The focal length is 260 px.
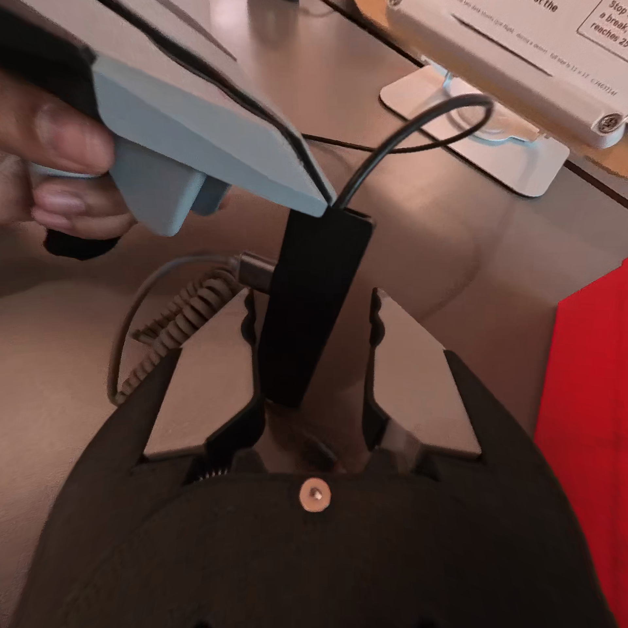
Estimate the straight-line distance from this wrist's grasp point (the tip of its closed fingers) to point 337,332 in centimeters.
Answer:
4.2

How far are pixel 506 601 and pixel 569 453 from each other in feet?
0.509

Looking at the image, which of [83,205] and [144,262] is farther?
[144,262]

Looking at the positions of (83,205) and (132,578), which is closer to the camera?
(132,578)

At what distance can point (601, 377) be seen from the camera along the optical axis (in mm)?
149

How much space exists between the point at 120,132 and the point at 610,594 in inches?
8.79

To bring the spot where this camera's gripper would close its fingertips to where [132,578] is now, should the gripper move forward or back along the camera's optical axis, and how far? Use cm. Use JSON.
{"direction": "back", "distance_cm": 11.3}

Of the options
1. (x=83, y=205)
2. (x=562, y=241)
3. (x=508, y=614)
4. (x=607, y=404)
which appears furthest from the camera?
(x=562, y=241)

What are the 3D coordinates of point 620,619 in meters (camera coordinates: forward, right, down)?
(0.092, 0.107, 0.107)

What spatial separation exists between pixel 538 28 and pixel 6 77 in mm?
313

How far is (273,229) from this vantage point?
8.21 inches

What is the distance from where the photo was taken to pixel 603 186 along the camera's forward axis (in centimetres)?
32.6

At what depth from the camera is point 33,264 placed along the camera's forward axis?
163 mm

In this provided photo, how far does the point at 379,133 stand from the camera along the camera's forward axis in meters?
0.290

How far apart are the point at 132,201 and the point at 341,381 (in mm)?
138

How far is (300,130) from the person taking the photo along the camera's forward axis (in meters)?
0.268

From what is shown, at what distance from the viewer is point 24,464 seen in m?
0.123

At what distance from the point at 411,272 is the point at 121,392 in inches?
8.28

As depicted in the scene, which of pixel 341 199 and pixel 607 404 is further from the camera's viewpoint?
pixel 607 404

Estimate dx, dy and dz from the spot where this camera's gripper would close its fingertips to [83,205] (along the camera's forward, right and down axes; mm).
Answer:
(-38, -100, -33)

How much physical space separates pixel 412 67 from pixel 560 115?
0.275 metres

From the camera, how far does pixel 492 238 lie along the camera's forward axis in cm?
25.0

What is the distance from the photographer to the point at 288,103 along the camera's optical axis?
0.933 feet

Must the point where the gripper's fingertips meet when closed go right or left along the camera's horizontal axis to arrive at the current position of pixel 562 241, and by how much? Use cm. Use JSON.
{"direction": "right", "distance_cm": 25.1}

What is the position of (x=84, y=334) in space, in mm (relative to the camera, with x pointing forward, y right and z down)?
(152, -132, 12)

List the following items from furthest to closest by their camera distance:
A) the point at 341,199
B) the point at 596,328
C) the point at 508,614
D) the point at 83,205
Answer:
the point at 596,328 > the point at 83,205 > the point at 341,199 > the point at 508,614

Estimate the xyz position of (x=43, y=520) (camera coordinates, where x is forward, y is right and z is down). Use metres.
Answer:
(0.116, -0.119, 0.091)
